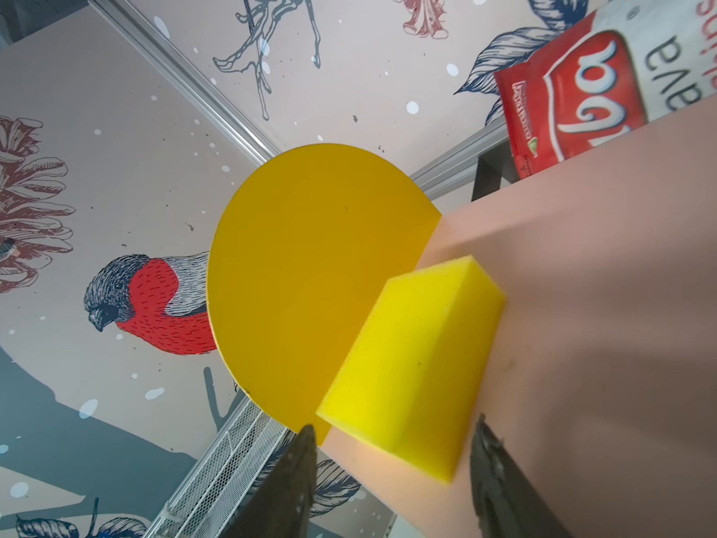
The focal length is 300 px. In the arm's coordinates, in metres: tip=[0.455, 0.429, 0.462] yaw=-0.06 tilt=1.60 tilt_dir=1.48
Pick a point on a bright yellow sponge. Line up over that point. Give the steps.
Bright yellow sponge: at (399, 398)
Going straight down, the gripper lands at: (461, 497)
Offset right in the picture ≈ -0.002 m
Offset up in the picture ≈ 0.021 m
Picture right, in the arm's axes = (cos(yaw), sin(yaw)) = (cos(-0.06), sin(-0.06)) = (0.998, -0.060)
Picture up, in the arm's axes = (-sin(yaw), cos(yaw)) = (0.060, 0.998)
Move = offset right * picture right + offset up * picture up = -0.002 * (0.998, -0.060) + 0.021 * (0.060, 0.998) = (-0.001, 0.021) m
Target = tip + move = (0.455, 0.429) + (-0.001, 0.021) = (0.454, 0.450) m
Distance to move = sqrt((-0.001)^2 + 0.021^2) = 0.021 m
Lined up already (within 0.02 m)? 0.021 >= 0.02, so no
